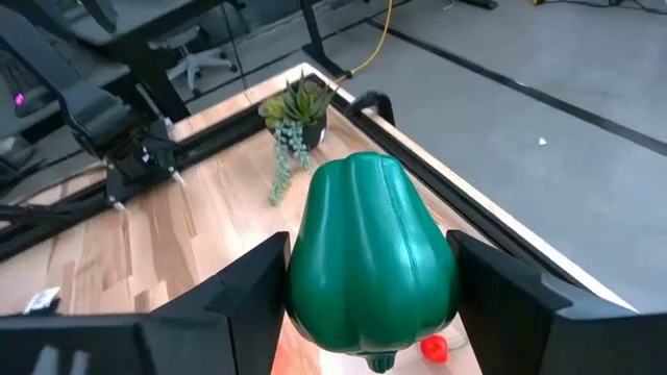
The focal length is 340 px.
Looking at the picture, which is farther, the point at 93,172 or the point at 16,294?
the point at 93,172

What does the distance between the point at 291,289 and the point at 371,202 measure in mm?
30

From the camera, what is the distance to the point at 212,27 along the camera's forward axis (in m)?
3.294

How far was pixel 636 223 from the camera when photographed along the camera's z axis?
1.298 meters

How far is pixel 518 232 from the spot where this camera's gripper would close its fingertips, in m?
0.327

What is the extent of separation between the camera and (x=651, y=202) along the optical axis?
134.0 cm

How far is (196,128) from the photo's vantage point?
0.724 metres

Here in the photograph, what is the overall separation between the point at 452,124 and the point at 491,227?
65.59 inches

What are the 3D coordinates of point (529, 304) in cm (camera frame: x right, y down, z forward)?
(3.6, 2.2, 6.4)

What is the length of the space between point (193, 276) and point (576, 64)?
245.9 centimetres

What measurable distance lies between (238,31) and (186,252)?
11.521 feet

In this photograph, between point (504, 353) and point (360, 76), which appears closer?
point (504, 353)

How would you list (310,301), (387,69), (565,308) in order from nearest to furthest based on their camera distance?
(565,308)
(310,301)
(387,69)

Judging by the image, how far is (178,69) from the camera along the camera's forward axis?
3.078 meters

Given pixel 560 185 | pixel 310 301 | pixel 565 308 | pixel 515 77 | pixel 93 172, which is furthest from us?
pixel 515 77

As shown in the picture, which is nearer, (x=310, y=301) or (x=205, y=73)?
(x=310, y=301)

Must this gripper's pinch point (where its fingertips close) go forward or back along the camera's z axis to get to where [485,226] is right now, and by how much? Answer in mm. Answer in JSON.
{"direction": "forward", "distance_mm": 286}

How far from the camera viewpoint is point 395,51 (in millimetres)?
2712

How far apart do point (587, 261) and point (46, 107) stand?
1.759 metres

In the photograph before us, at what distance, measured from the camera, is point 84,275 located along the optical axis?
1.636 ft

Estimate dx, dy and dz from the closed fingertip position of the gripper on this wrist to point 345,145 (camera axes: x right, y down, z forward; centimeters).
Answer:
(-0.1, -9.0, 46.3)

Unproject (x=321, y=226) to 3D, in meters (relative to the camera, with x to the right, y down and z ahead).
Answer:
(-0.005, 0.010, 0.087)

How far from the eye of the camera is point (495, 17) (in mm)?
2735

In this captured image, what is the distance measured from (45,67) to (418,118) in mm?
1835

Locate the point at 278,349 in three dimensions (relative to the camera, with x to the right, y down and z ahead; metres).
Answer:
(-0.065, 0.172, 0.358)

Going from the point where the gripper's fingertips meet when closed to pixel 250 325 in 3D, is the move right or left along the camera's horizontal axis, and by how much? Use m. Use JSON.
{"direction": "left", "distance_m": 0.029}

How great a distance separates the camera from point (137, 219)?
1.844 ft
